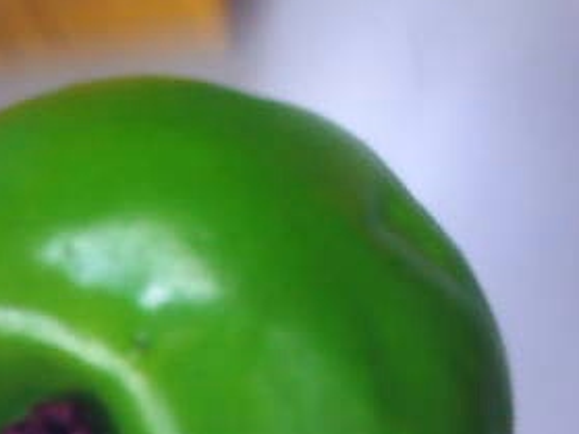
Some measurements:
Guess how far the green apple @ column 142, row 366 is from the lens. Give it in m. roughly 0.074 m
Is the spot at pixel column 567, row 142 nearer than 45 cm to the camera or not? yes
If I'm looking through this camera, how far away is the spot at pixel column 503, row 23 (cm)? roughly 25.0 cm
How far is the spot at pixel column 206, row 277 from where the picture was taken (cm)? roughly 7.6 cm
